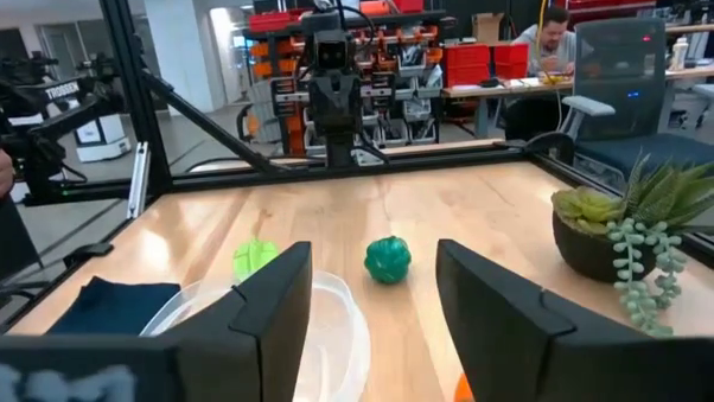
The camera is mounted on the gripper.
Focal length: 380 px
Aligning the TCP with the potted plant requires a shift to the right.
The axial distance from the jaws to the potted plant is 20.9 cm.
